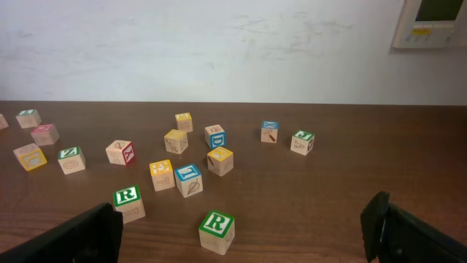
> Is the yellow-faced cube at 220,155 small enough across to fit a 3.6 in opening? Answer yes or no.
yes
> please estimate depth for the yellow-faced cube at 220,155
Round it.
0.37 m, roughly.
